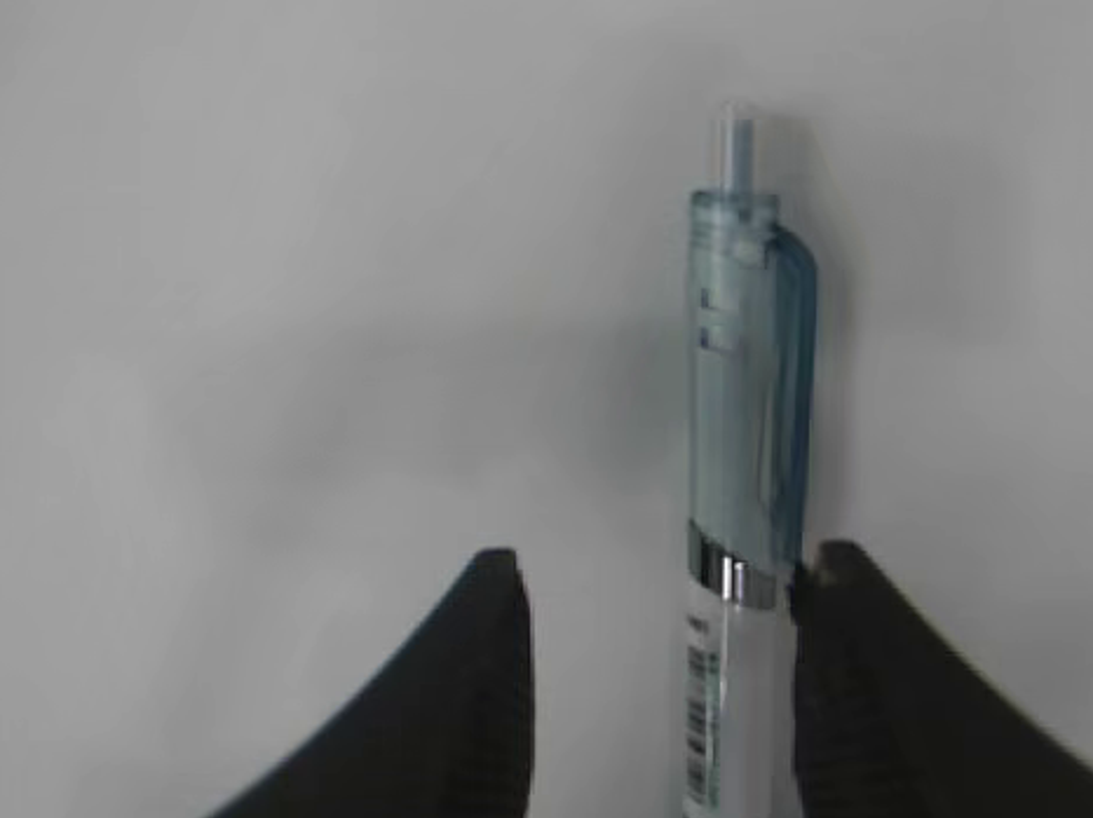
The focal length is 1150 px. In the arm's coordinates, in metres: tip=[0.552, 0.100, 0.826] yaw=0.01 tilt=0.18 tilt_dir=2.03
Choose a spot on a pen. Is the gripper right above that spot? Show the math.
Pen: at (740, 430)
Where the gripper would land: (672, 463)
Gap right in the image ≈ 0.008 m
Gap up in the image ≈ 0.009 m
Image right, in the arm's axes = (cos(yaw), sin(yaw)) = (cos(0.01), sin(0.01)) = (1.000, 0.010)
Image up, in the arm's axes = (-sin(yaw), cos(yaw)) = (-0.010, 1.000)
Move = gap right × image right + gap up × image up = 0.008 × (1.000, 0.010) + 0.009 × (-0.010, 1.000) = (0.008, 0.009) m
New position = tip + move = (0.552, 0.100) + (0.008, 0.009) = (0.560, 0.109) m
Length of the move = √(0.008² + 0.009²) = 0.012 m
Lined up (within 0.02 m)? 0.012 < 0.02, so yes
